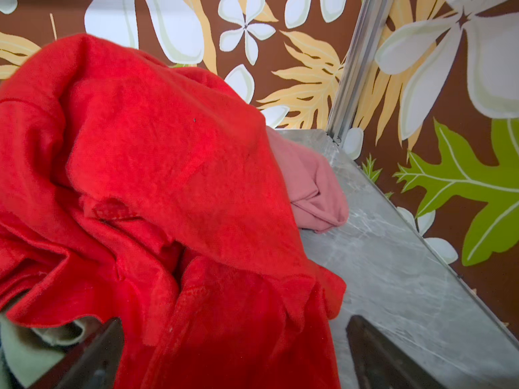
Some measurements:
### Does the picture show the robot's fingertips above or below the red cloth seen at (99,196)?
In the picture, the robot's fingertips are below the red cloth seen at (99,196).

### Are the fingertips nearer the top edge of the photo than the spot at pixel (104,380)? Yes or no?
Yes.

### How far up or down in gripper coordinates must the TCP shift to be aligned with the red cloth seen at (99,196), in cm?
Move the gripper 4.3 cm up.

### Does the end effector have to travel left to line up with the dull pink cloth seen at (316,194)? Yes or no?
no

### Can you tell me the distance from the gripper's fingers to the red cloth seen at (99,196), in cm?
Distance is 8.0 cm.

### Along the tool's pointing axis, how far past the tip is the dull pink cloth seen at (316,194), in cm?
It's 16.0 cm.

